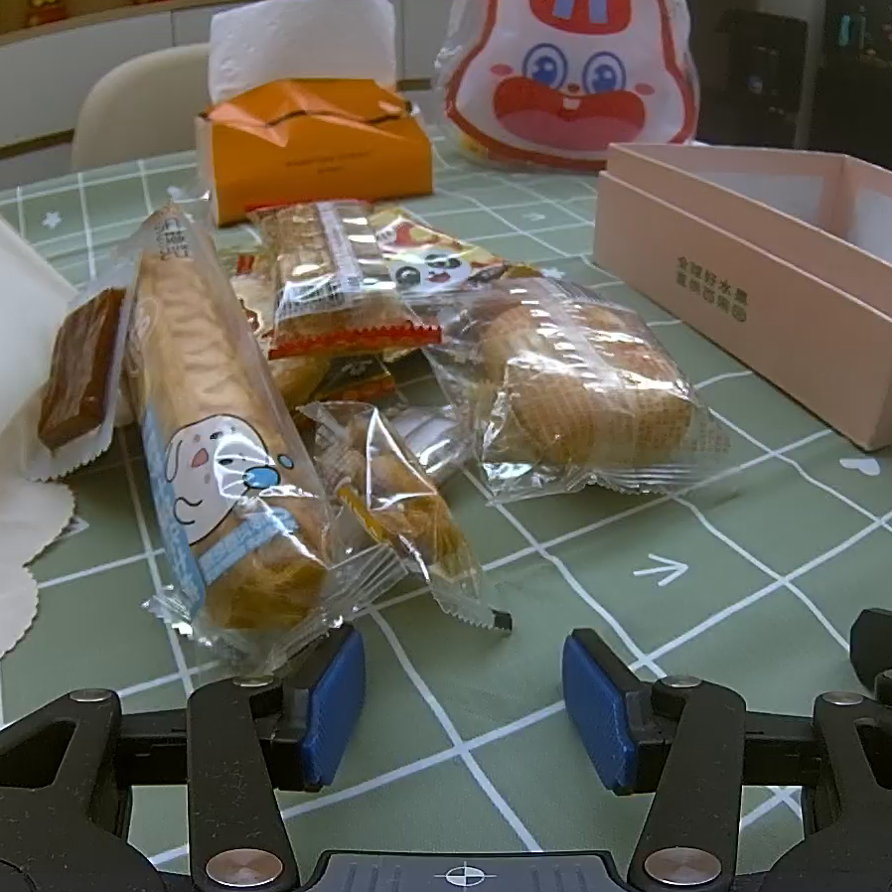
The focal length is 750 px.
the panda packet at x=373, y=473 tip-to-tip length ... 75mm
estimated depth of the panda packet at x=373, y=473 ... 178mm
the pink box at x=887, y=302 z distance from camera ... 223mm
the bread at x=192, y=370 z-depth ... 185mm
